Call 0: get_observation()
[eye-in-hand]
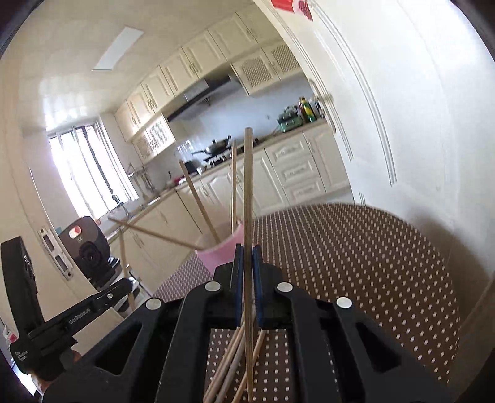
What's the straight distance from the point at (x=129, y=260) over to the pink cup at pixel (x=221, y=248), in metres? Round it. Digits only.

1.6

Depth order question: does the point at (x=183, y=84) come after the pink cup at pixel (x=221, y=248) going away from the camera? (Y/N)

Y

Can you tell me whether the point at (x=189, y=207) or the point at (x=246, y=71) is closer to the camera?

point at (x=246, y=71)

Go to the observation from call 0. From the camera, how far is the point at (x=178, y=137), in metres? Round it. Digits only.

2.3

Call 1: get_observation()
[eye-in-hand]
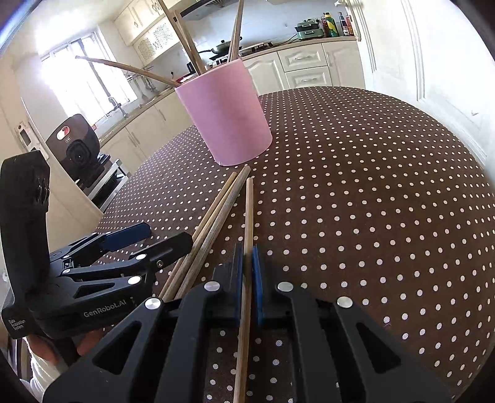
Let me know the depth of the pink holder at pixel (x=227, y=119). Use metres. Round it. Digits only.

0.2

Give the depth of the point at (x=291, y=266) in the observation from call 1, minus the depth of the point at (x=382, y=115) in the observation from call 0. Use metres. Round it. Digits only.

-0.2

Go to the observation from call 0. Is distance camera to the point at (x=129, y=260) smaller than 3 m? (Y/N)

Y

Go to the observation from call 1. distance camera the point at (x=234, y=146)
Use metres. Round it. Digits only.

0.2

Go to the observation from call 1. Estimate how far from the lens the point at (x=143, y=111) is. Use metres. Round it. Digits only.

1.5

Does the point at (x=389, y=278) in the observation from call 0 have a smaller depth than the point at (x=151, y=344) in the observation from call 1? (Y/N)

N

